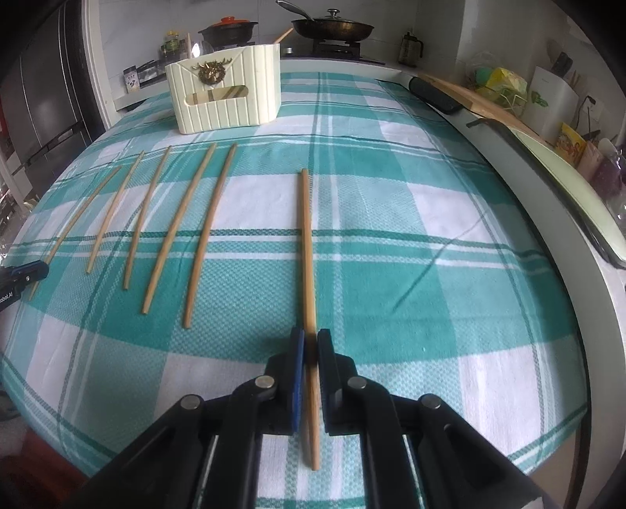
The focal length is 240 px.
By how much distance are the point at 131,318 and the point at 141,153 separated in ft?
0.939

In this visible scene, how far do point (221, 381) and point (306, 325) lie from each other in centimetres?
5.8

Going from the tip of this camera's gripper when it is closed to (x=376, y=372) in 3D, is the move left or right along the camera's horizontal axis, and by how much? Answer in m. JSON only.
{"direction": "right", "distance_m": 0.036}

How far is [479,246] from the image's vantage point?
174 millimetres

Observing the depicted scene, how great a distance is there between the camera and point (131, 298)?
0.460 feet

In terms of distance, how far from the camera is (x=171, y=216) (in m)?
0.188

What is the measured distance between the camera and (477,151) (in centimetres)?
29.5

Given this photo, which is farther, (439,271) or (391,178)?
(391,178)

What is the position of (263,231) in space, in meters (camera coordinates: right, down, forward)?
(-0.035, -0.030, 0.177)

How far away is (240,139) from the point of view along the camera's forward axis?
0.271 meters

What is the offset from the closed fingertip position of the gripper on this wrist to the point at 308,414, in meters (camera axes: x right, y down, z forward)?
(-0.002, 0.036, -0.023)

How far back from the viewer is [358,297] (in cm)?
14.7

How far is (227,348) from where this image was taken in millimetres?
126

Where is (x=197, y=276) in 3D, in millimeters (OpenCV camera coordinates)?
(-76, 4, 152)

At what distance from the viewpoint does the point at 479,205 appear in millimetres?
208

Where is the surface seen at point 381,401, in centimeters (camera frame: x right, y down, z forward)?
(2.4, 4.3, 6.8)

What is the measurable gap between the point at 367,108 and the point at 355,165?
0.229 meters

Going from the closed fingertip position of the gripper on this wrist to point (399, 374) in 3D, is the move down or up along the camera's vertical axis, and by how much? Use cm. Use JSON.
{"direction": "down", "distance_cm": 2.1}

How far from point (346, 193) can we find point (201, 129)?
25.9 centimetres

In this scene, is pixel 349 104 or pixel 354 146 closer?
pixel 354 146

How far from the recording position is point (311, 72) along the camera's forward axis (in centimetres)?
53.7

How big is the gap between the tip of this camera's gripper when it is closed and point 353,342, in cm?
2.4

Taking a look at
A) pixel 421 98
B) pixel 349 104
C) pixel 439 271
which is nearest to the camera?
pixel 439 271

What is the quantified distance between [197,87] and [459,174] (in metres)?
0.369

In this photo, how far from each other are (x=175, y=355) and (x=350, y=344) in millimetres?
103

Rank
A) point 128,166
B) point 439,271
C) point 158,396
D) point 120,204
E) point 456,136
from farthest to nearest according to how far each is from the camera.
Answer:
point 456,136
point 128,166
point 120,204
point 439,271
point 158,396
